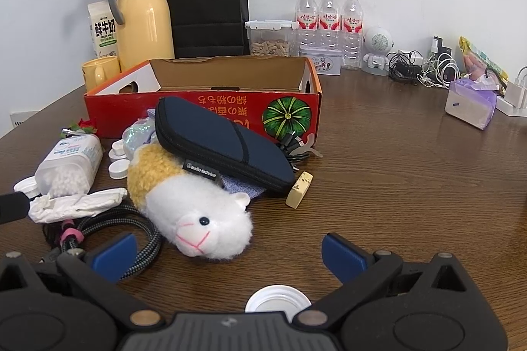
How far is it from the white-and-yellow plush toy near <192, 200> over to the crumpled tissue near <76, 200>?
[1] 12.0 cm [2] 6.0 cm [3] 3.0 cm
[1]
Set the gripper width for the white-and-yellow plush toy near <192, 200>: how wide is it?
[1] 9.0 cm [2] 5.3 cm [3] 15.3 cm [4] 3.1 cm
[2]
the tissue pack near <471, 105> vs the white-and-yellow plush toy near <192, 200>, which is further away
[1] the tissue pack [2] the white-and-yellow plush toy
[1]
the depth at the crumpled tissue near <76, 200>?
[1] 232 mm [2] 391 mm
[1]
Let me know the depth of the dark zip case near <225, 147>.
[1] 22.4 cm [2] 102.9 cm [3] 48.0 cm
[1]
